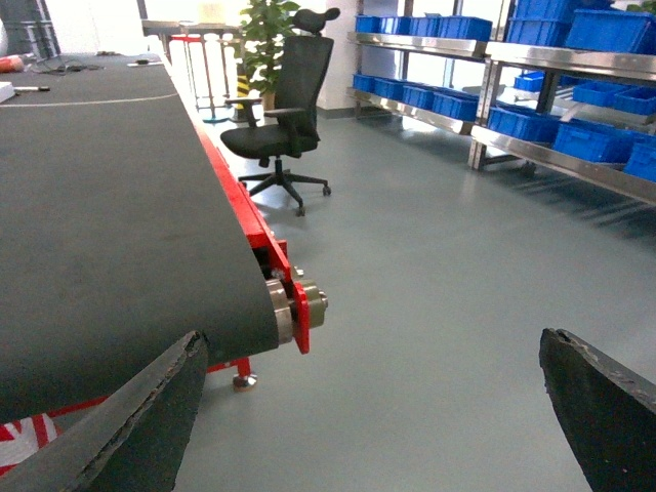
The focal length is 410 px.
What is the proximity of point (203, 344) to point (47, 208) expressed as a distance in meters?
0.749

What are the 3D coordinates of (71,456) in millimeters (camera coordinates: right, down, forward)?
(-40, 31, 62)

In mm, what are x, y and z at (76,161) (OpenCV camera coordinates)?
(-569, -207, 903)

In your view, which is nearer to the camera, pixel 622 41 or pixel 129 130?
pixel 129 130

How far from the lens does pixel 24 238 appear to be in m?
0.598

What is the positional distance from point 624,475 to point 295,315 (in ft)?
1.498

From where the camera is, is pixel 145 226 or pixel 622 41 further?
pixel 622 41

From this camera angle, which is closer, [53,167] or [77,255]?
[77,255]

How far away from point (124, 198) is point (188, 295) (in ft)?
1.158

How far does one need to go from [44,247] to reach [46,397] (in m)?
0.253

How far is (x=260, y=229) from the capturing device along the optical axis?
25.04 inches

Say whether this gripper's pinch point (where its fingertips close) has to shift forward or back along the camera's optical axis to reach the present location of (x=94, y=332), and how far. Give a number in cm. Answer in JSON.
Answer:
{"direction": "forward", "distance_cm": 33.6}

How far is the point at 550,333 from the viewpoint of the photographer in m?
0.098

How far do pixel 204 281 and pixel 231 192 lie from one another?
0.300 m

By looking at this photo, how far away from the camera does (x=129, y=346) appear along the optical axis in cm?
43.8

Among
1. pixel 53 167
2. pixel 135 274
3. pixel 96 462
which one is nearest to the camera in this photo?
pixel 96 462

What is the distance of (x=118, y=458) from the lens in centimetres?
6.6

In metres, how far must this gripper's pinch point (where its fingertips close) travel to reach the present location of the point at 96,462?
0.060

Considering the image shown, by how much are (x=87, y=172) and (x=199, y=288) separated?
529 mm

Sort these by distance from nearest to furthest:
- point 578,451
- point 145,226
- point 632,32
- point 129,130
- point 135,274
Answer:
point 578,451, point 135,274, point 145,226, point 129,130, point 632,32

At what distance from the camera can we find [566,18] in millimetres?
2376

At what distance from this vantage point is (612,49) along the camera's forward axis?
2.125 m

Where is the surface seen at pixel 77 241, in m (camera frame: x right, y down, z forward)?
(-0.371, -0.020, 0.592)

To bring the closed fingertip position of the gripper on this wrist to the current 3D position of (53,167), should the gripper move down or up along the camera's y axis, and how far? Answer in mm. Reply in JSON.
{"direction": "up", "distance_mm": 209}

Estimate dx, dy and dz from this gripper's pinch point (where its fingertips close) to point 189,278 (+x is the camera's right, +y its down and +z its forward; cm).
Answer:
(-19.1, 0.6, 41.5)

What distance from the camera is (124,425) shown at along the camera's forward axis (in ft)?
0.224

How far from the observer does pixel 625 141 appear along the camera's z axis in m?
2.340
